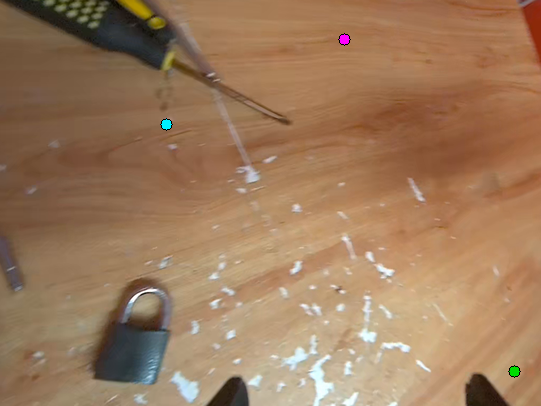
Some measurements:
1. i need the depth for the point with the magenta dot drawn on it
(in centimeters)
35.7cm
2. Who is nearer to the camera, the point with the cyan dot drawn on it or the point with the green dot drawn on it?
the point with the cyan dot drawn on it
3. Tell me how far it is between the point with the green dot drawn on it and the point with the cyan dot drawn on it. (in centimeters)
41.3cm
